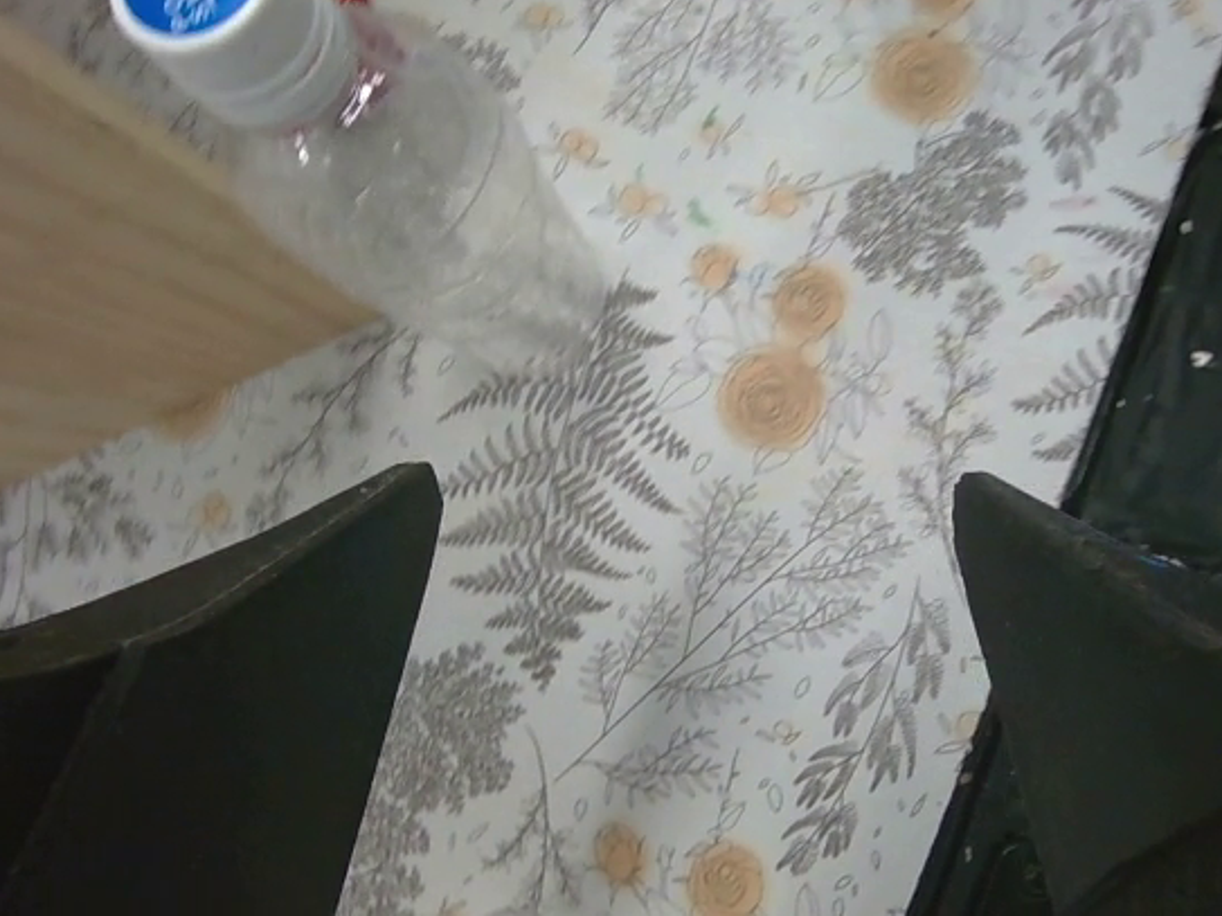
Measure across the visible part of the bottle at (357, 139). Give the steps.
Physical span ≈ 6.0 cm
Endpoints: (282, 247), (433, 34)
Apparent span = √((433 - 282)² + (247 - 34)²) = 261 px
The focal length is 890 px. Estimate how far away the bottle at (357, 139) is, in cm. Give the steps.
Distance = focal length × physical span / apparent span = 890 × 6.0 / 261 = 20.5 cm
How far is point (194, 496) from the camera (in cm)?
35.0
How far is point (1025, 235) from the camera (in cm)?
34.4
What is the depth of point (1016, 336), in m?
0.337
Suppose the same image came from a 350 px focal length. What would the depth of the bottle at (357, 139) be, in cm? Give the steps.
Distance = focal length × physical span / apparent span = 350 × 6.0 / 261 = 8.0 cm
